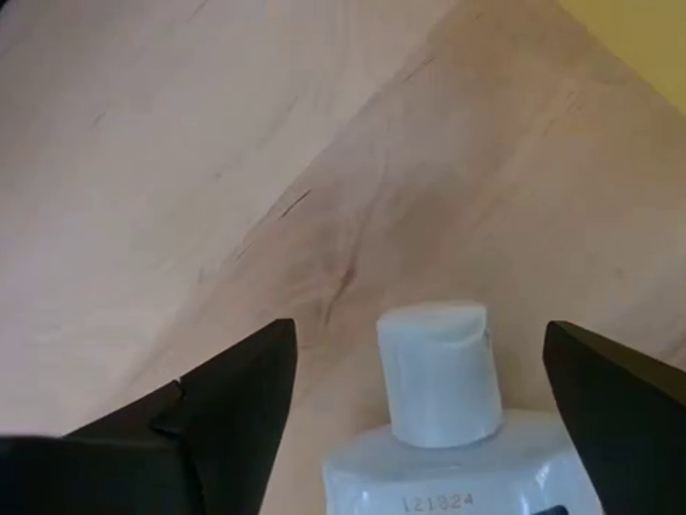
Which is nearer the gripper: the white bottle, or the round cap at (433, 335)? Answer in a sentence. That's the round cap.
